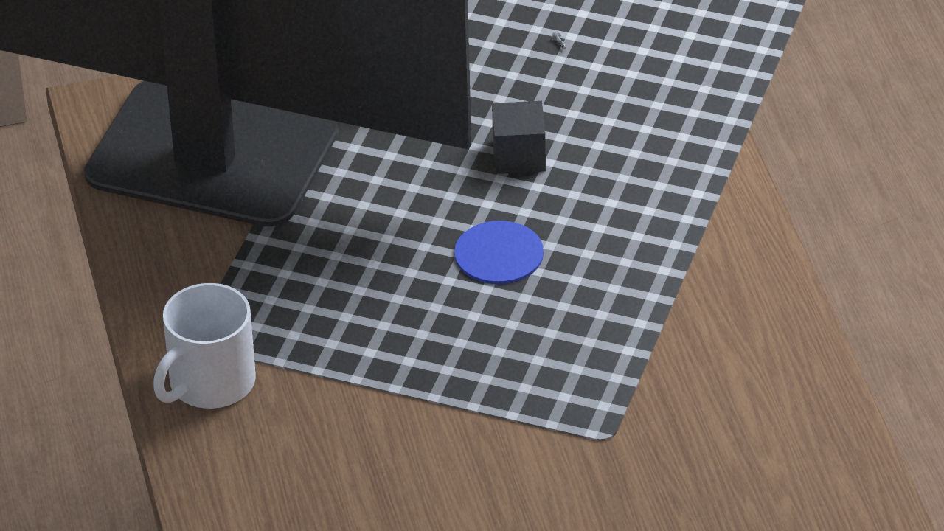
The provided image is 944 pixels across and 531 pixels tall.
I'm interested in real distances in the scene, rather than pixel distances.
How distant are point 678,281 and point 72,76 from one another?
4.937 feet

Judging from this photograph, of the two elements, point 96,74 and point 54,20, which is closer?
point 54,20

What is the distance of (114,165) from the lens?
376.9 cm

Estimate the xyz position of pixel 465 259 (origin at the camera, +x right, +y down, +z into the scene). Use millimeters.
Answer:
(-6, -5, 3668)

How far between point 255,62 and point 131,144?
185 mm

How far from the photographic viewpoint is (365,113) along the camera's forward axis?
3679 mm

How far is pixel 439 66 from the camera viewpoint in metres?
3.607

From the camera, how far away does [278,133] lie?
379.9cm

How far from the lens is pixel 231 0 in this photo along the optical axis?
3.638m

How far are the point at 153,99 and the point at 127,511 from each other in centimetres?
70.5

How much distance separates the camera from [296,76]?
12.064 ft

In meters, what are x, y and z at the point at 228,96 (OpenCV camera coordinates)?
(-0.237, -0.164, 3.717)

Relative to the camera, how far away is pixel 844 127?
484.3cm

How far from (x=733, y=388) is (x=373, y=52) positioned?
468 millimetres

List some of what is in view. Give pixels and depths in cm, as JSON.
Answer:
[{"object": "monitor", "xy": [251, 88], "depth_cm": 370.8}, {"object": "mug", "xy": [206, 347], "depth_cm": 348.0}]

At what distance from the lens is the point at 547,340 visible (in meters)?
3.591

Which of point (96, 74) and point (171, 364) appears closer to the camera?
point (171, 364)
